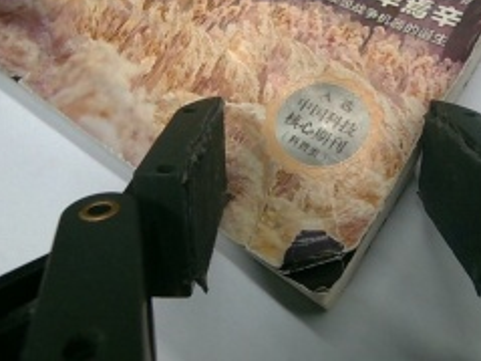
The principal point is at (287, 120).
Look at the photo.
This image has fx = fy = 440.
Q: Provide the 3D position vector of the round silver seal in the camera's frame, axes x right, y up, z forward, in cm.
A: (0.8, 0.1, 10.1)
